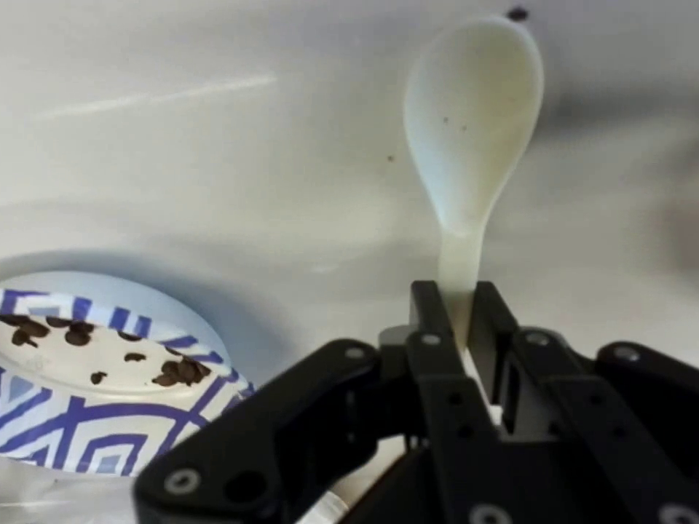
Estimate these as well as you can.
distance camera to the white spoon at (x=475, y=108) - 15 cm
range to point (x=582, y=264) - 20 cm
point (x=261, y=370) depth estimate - 27 cm
